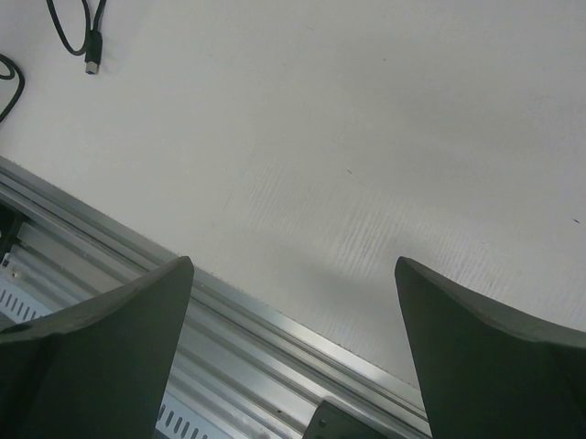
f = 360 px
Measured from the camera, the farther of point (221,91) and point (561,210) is point (221,91).
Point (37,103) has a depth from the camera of 44 cm.
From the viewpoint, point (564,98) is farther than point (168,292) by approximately 17 cm.
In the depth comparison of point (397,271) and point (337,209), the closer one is point (397,271).
